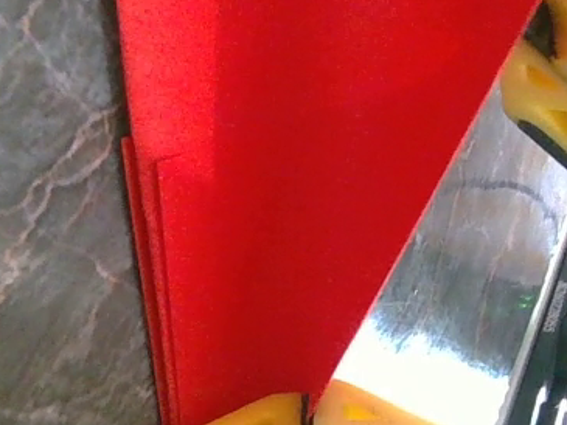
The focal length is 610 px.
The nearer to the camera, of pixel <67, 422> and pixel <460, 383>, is pixel <67, 422>.
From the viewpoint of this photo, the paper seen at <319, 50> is 7 centimeters away.
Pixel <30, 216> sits 6 centimeters from the camera.
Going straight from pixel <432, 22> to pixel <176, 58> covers 3 centimeters.
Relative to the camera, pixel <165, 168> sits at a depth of 7 centimeters.
